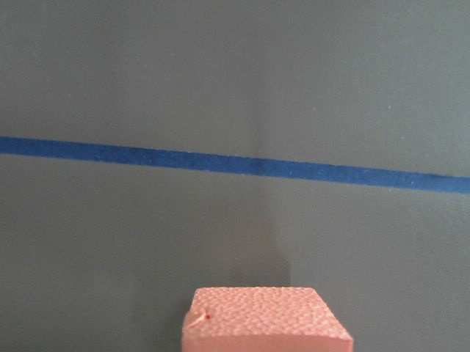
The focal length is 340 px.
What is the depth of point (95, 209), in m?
0.187
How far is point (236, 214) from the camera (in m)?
0.189
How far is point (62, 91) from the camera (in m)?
0.190
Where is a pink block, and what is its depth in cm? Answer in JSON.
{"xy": [229, 319], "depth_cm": 13.2}
